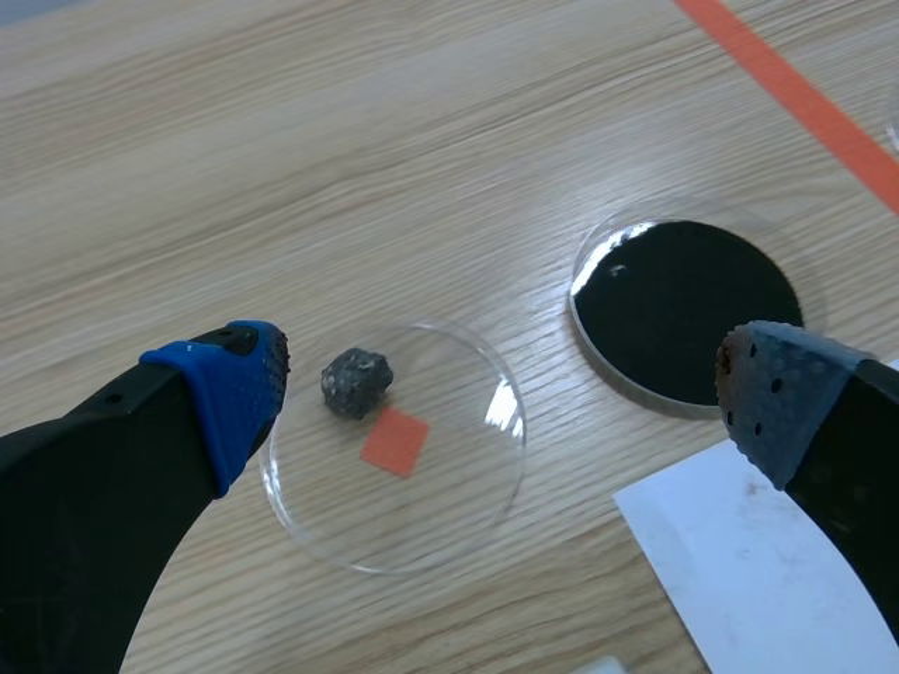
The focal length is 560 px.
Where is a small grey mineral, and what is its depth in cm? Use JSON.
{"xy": [354, 381], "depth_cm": 18.3}
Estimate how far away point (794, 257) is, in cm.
21.3
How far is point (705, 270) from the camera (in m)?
0.21
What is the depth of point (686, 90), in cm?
25.8
